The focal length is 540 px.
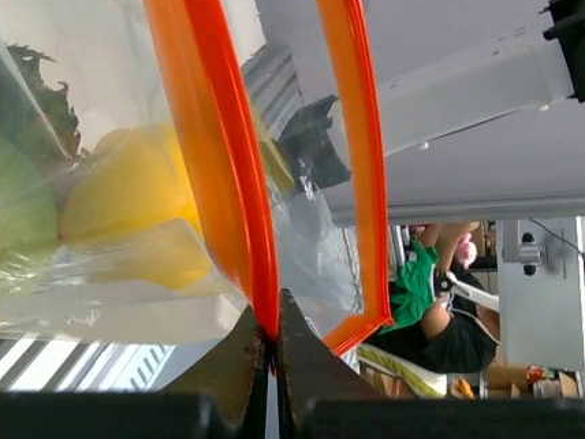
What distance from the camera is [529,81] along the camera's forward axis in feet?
1.373

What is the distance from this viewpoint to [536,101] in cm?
42.6

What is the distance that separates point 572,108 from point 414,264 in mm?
819

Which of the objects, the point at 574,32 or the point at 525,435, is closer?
the point at 525,435

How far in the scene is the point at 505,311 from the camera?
44.66 inches

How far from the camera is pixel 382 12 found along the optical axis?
73.9 centimetres

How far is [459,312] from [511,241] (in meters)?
0.809

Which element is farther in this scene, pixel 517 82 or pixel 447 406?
pixel 517 82

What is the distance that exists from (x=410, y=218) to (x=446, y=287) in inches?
28.54

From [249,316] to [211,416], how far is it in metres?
0.085

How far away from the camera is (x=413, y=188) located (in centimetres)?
87.3

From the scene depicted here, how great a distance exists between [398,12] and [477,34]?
11.0cm

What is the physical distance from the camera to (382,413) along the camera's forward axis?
0.034m

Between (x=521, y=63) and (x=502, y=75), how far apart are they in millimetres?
16

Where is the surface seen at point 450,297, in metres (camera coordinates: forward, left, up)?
(1.764, -0.519, -0.257)

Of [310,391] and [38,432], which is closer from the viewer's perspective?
[38,432]

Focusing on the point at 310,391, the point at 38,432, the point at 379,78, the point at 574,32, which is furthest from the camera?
the point at 379,78

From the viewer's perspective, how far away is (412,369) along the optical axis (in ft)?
5.869

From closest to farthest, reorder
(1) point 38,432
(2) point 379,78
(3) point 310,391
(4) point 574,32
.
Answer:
(1) point 38,432 < (3) point 310,391 < (4) point 574,32 < (2) point 379,78

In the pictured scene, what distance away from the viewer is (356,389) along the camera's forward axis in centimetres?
8.3

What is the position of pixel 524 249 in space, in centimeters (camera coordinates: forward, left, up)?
(107.0, -46.0, -6.0)

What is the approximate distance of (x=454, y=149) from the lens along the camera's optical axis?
815 millimetres

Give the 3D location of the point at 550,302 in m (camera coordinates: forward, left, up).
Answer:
(1.066, -0.512, -0.166)
